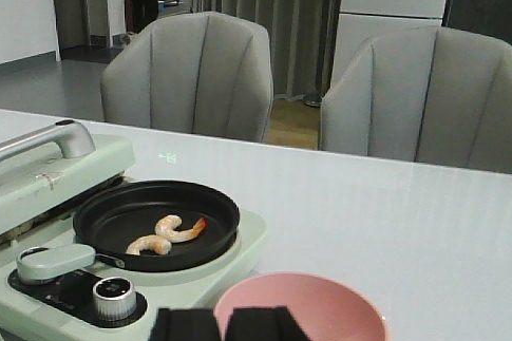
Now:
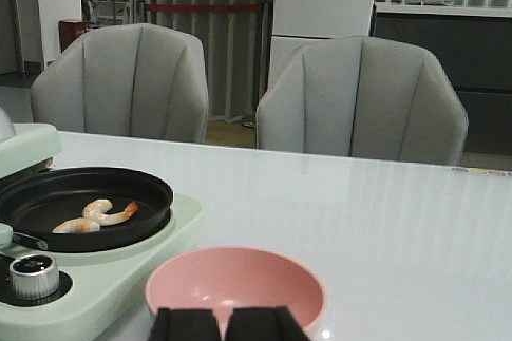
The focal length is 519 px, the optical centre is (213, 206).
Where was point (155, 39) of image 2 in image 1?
[222, 29]
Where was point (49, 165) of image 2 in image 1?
[122, 173]
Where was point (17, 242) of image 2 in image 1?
[98, 259]
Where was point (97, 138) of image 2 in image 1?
[164, 135]
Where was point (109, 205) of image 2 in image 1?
[178, 221]
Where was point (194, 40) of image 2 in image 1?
[261, 30]
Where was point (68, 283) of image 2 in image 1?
[143, 305]
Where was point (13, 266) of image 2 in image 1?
[96, 289]
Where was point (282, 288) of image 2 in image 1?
[343, 319]
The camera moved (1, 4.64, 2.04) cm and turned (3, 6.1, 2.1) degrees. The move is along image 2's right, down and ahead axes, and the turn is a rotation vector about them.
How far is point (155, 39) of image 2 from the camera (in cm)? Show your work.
Match in image 1: (222, 29)
Lens distortion: small
With the camera's turn undone = (222, 29) rotated by (-3, -6.1, -2.1) degrees = (161, 59)
Disparity in y = 59 - 39 = 20 px
Pixels from centre = 59 - 206 = -147 px
Depth = (focal length · move down - pixels from centre · move ahead) / disparity = (519 · 4.64 - (-147) · 2.04) / 20 = (2408.16 - (-299.88)) / 20 = 2708.04 / 20 = 135.4 cm
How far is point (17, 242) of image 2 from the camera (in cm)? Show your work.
Match in image 1: (98, 259)
Lens distortion: small
With the camera's turn undone = (98, 259) rotated by (-3, -6.1, -2.1) degrees = (40, 294)
Disparity in y = 294 - 242 = 52 px
Pixels from centre = 294 - 206 = 88 px
Depth = (focal length · move down - pixels from centre · move ahead) / disparity = (519 · 4.64 - 88 · 2.04) / 52 = (2408.16 - 179.52) / 52 = 2228.64 / 52 = 42.9 cm
